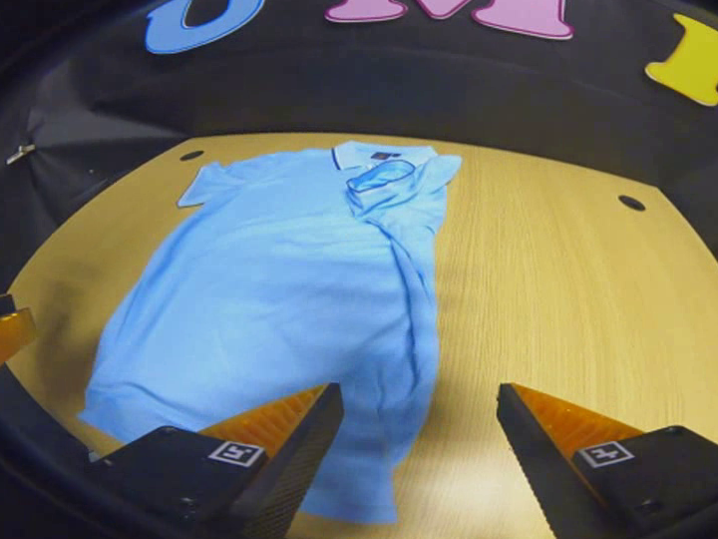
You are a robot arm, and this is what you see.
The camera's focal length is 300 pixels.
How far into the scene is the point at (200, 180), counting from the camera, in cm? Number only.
46.0
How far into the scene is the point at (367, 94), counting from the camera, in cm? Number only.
48.6
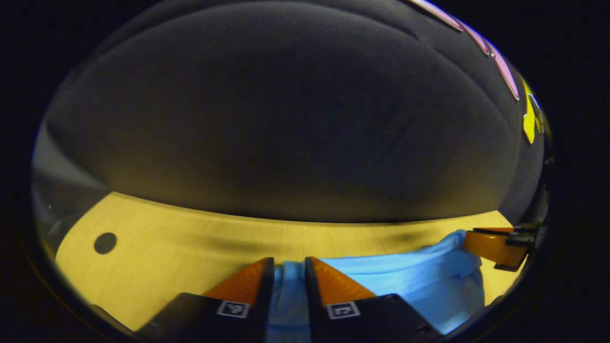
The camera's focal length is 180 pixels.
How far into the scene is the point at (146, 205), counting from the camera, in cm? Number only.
21.5
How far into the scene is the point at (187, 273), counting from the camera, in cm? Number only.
13.0
